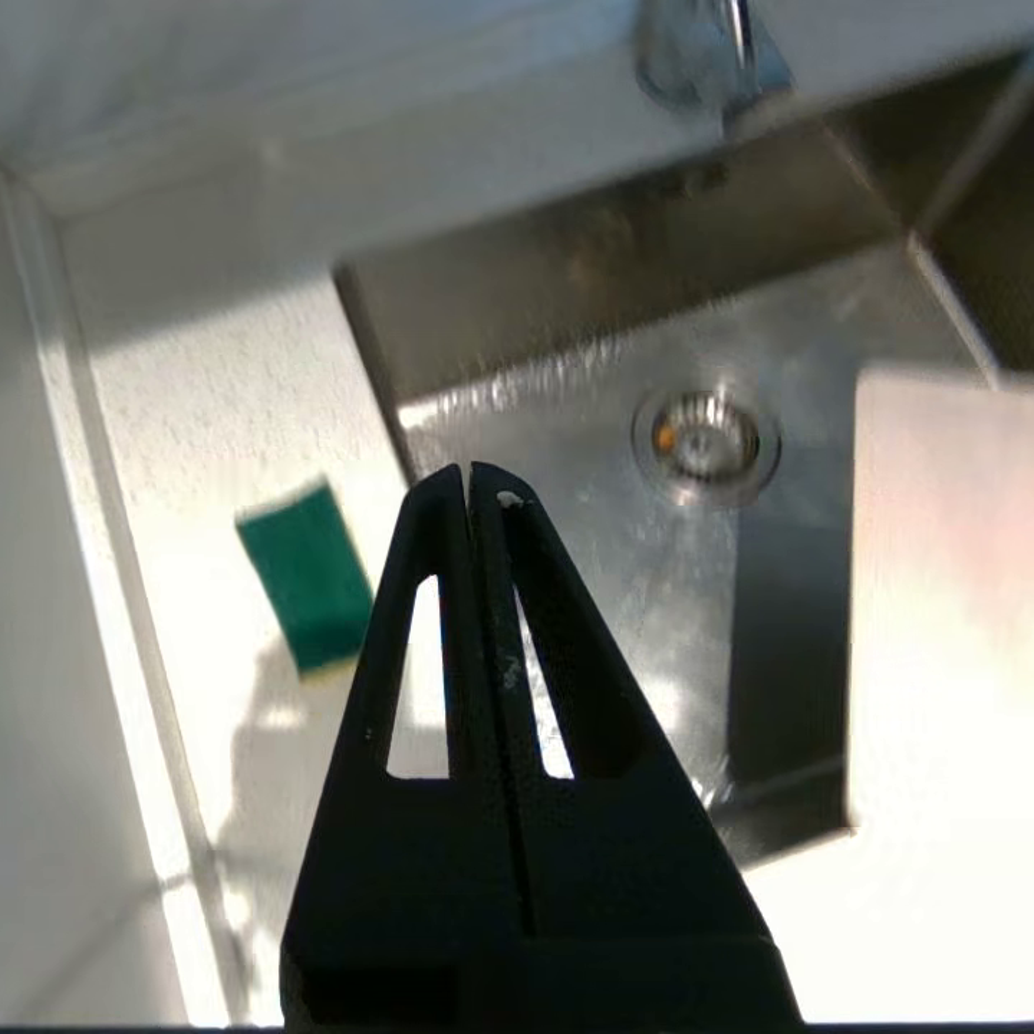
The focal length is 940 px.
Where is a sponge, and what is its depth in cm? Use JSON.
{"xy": [309, 575], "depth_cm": 48.5}
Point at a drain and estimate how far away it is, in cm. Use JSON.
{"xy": [704, 440], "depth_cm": 74.2}
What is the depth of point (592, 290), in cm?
69.3
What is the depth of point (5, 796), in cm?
32.1
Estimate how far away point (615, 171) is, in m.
0.571
